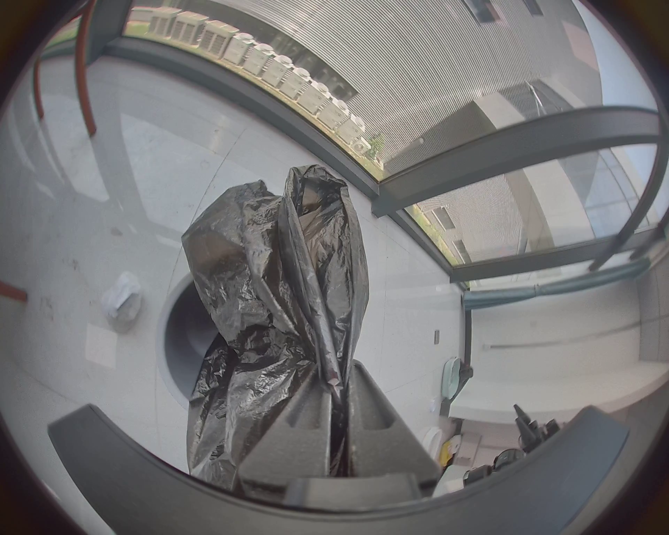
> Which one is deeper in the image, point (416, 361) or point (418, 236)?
point (418, 236)
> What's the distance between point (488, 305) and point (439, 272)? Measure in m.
about 1.26 meters
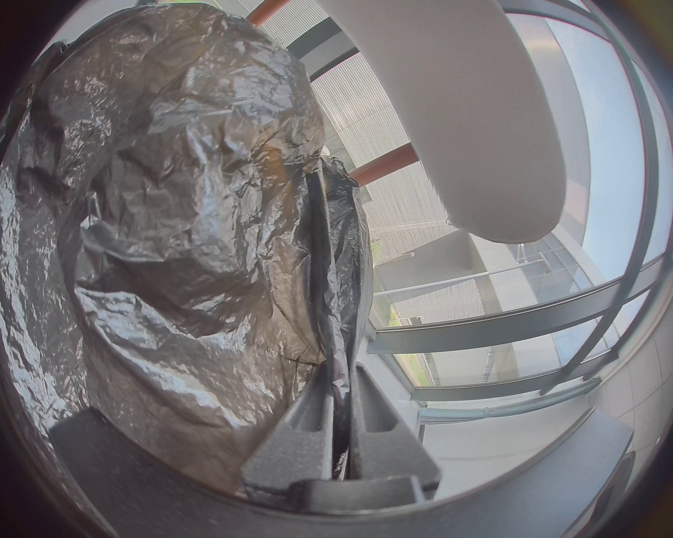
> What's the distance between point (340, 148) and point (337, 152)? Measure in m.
about 0.02 meters
